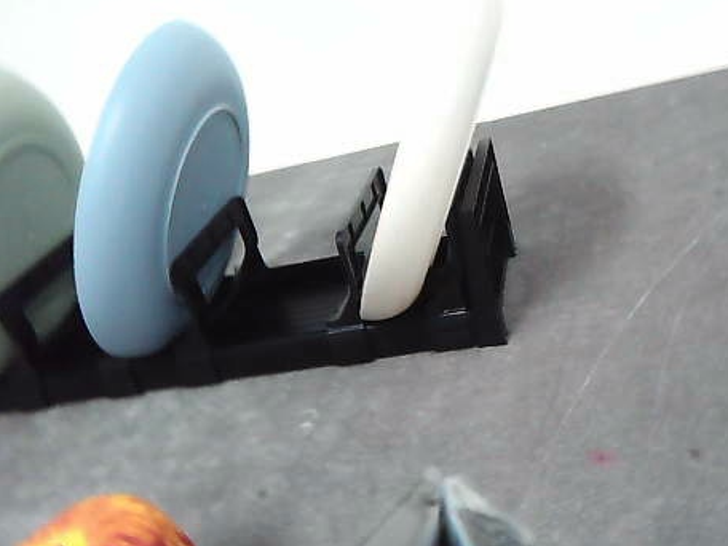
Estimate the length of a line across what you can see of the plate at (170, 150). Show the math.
True size ≈ 18.2 cm
Edges: (102, 349), (213, 39)
Size in the image = √((213 - 102)² + (349 - 39)²) = 329 px
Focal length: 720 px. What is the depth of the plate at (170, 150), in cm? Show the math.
Depth = focal length × true size / size in the image = 720 × 18.2 / 329 = 39.8 cm
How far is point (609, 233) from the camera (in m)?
0.473
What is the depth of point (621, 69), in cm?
71.4
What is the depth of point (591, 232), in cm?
48.2
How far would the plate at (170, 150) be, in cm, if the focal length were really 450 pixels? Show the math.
Depth = focal length × true size / size in the image = 450 × 18.2 / 329 = 24.9 cm
